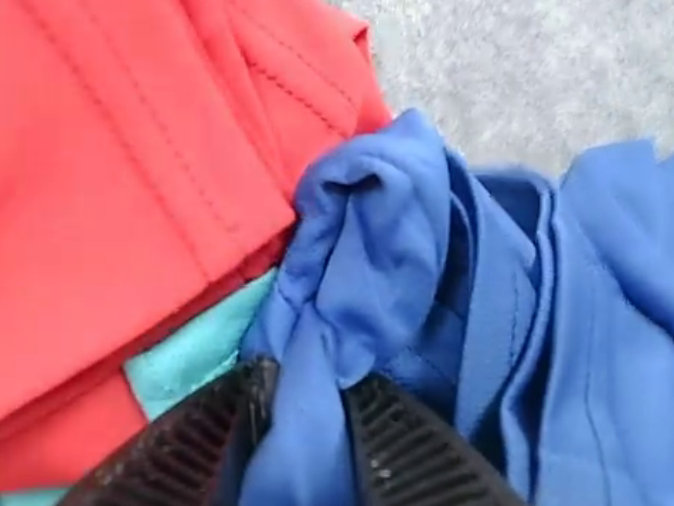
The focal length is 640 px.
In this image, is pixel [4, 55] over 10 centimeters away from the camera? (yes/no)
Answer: Yes.
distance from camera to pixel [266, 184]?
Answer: By my estimate, pixel [266, 184] is 13.7 centimeters from the camera.
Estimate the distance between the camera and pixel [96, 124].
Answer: In camera coordinates, pixel [96, 124] has a depth of 12.7 centimeters.
